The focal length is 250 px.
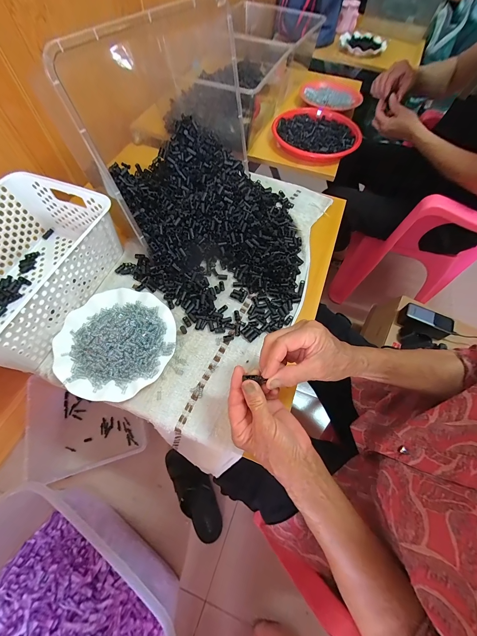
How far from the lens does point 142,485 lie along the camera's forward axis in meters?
0.743

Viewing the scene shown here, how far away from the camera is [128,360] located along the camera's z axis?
0.381 metres

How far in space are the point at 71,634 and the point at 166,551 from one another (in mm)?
219

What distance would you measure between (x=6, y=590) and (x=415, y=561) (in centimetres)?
90.1

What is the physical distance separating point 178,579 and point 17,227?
0.881 meters

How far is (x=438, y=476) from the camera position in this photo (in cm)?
26.4

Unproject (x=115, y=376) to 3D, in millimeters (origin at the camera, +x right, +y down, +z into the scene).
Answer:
(-183, 88, 380)

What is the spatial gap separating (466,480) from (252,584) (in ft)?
2.359

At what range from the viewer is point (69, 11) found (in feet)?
1.672

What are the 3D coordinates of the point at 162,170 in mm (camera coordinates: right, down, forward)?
(-161, -314, 539)

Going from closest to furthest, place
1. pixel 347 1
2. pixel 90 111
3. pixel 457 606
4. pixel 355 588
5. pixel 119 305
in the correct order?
pixel 457 606 → pixel 355 588 → pixel 119 305 → pixel 90 111 → pixel 347 1

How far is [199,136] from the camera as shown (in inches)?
20.87

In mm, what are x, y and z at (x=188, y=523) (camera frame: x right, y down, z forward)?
(-141, 574, 710)

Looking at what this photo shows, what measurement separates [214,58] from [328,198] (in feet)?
2.416

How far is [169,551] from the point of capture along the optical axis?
0.676 m

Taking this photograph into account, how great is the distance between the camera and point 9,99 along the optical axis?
1.567ft

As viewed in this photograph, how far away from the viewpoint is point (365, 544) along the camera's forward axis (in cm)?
27.7

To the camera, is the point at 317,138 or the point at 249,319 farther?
the point at 317,138

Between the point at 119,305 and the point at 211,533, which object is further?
the point at 211,533

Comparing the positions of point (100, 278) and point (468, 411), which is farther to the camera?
point (100, 278)

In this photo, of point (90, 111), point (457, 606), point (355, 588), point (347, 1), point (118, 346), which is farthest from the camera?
point (347, 1)

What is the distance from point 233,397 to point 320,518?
6.18 inches

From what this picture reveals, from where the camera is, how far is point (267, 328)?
0.443m
